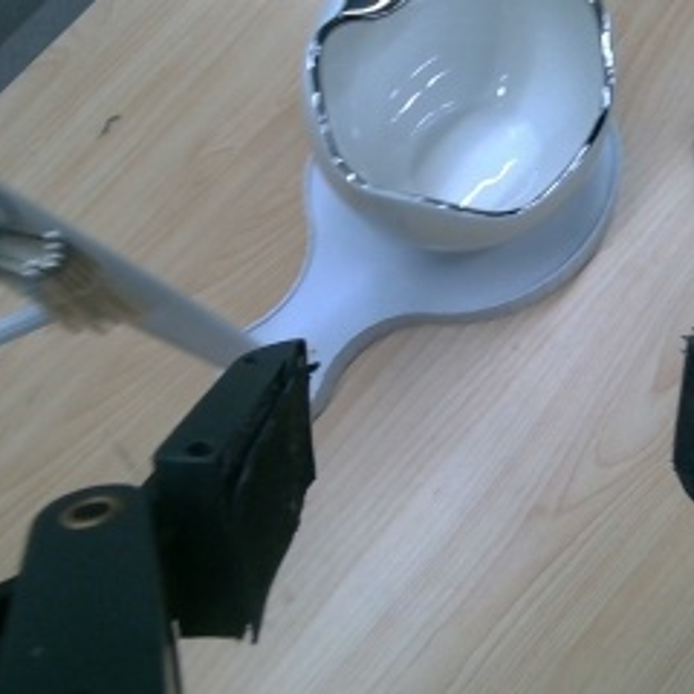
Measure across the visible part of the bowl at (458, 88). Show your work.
True span ≈ 12.0 cm
Edges: (307, 125), (605, 125)
Apparent span = 605 - 307 = 298 px
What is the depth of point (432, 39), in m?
0.30
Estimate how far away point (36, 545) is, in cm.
6.1
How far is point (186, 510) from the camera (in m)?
0.07
